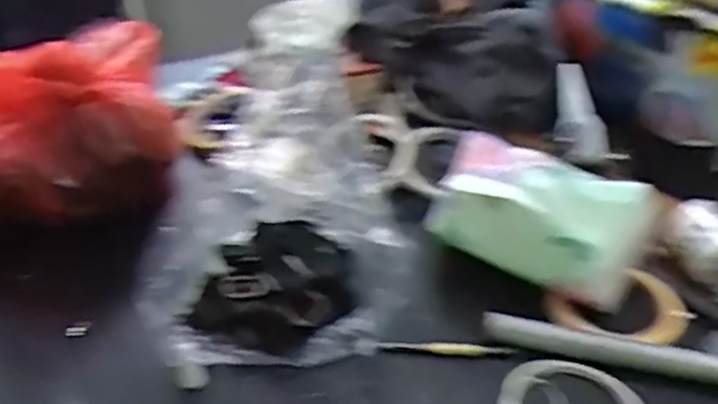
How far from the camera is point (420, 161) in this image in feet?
2.161

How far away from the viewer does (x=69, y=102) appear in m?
0.548

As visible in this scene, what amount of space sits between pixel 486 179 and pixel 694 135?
0.652 ft

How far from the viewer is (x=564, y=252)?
19.47 inches

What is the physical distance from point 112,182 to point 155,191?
3.7 centimetres

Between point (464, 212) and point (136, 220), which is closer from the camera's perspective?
point (464, 212)

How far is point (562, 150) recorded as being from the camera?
57.0cm

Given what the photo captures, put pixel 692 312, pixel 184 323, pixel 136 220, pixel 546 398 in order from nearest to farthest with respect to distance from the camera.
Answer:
pixel 546 398 < pixel 184 323 < pixel 692 312 < pixel 136 220

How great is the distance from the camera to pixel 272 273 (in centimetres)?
51.9

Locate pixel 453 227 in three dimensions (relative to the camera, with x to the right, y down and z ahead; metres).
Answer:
(0.075, 0.020, 0.549)

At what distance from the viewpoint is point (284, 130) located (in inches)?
24.96

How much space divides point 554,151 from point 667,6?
14.5cm

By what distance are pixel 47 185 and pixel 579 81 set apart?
17.71 inches

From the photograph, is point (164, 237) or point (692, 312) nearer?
point (164, 237)

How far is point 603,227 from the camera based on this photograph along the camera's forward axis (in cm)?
48.5

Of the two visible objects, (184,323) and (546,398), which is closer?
(546,398)

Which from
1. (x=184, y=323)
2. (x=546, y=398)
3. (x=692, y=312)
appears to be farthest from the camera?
(x=692, y=312)

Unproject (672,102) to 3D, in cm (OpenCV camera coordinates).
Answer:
(26.1, -8.3, 57.4)

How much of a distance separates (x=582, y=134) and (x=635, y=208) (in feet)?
0.345

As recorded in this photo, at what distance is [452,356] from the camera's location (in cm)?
49.1

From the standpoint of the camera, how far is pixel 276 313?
0.492 meters

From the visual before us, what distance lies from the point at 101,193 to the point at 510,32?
0.385 meters

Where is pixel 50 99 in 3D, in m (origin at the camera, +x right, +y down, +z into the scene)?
(-0.239, -0.079, 0.534)
